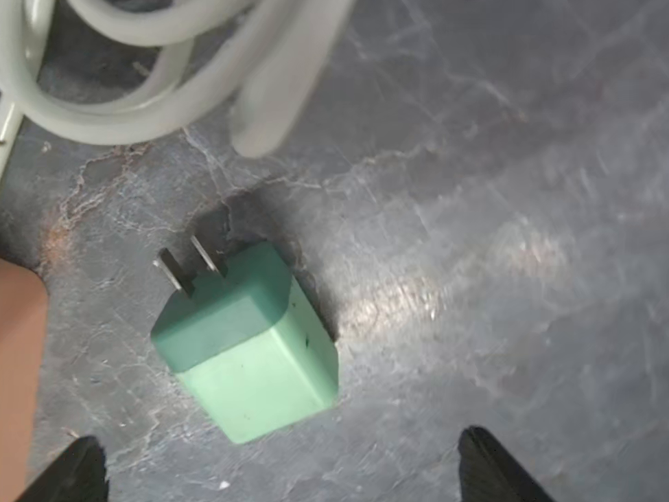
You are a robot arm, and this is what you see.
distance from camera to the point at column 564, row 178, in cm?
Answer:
14.0 centimetres
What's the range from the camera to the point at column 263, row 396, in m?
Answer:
0.138 metres
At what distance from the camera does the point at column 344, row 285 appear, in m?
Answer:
0.155 metres
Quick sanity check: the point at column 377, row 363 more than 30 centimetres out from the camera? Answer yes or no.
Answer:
no
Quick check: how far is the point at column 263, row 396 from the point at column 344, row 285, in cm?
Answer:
4.2 centimetres
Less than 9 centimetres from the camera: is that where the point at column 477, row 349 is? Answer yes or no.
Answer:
no
